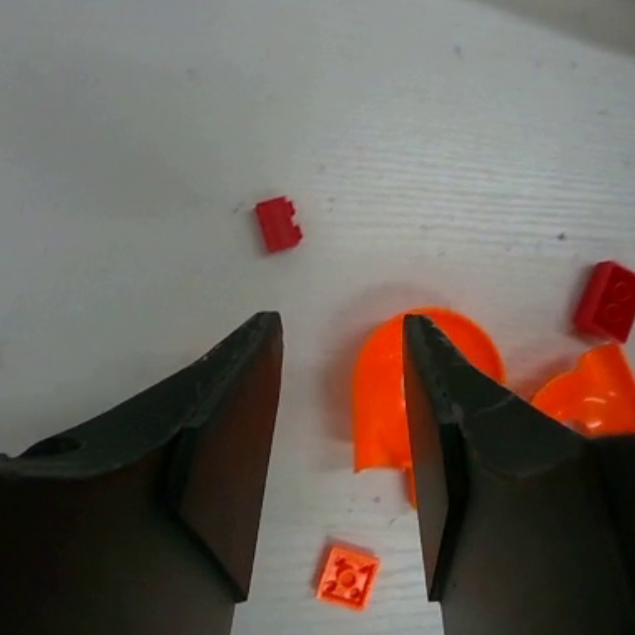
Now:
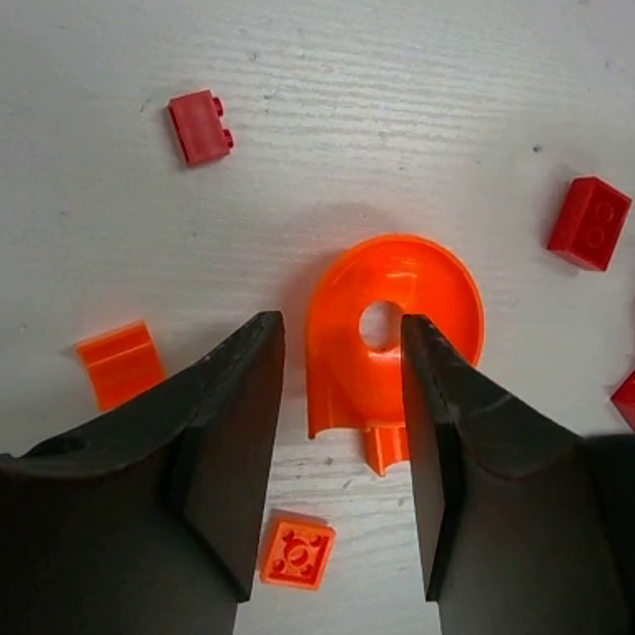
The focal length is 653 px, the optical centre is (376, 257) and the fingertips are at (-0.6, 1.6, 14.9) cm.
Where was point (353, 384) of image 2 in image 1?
[394, 431]
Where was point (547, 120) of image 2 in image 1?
[571, 213]
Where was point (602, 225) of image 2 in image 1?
[620, 302]
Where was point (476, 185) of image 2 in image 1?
[505, 268]
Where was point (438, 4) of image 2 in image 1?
[472, 121]
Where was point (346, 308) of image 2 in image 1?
[388, 366]
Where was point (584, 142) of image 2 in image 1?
[607, 231]
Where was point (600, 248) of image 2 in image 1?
[620, 322]
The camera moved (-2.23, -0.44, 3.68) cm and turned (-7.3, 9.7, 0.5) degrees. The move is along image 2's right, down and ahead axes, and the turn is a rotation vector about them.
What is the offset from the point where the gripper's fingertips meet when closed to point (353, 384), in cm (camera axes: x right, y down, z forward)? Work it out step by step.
In image 1: (394, 431)
Lens distortion: small
Corrected for the turn = (394, 431) rotated by (7.3, -9.7, -0.5) degrees = (285, 346)
Shift in x = 285 - 353 = -68 px
Pixels from centre = 285 - 376 = -91 px
Depth = (focal length * move right - pixels from centre * move ahead) / shift = (653 * (-2.23) - (-91) * 3.68) / (-68) = (-1456.19 - (-334.88)) / (-68) = -1121.31 / (-68) = 16.5 cm
Right of the camera = (x - centre x) * depth / focal length = (353 - 376) * 16.5 / 653 = -0.6 cm
Down from the camera = (y - centre y) * depth / focal length = (384 - 257) * 16.5 / 653 = 3.2 cm
From the fingertips = (right, down, depth) - fingertips = (-0.6, 3.2, 16.5) - (-0.6, 1.6, 14.9) = (0.0, 1.6, 1.6) cm
Between the fingers? no
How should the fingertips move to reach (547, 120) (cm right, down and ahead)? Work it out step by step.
In image 1: (571, 213)
Lens distortion: small
Corrected for the turn = (571, 213) rotated by (7.3, -9.7, -0.5) degrees = (457, 130)
Shift in x = 457 - 547 = -90 px
Pixels from centre = 457 - 376 = 81 px
Depth = (focal length * move right - pixels from centre * move ahead) / shift = (653 * (-2.23) - 81 * 3.68) / (-90) = (-1456.19 - 298.08) / (-90) = -1754.27 / (-90) = 19.5 cm
Right of the camera = (x - centre x) * depth / focal length = (547 - 376) * 19.5 / 653 = 5.1 cm
Down from the camera = (y - centre y) * depth / focal length = (120 - 257) * 19.5 / 653 = -4.1 cm
From the fingertips = (right, down, depth) - fingertips = (5.1, -4.1, 19.5) - (-0.6, 1.6, 14.9) = (5.7, -5.7, 4.6) cm
Between the fingers? no
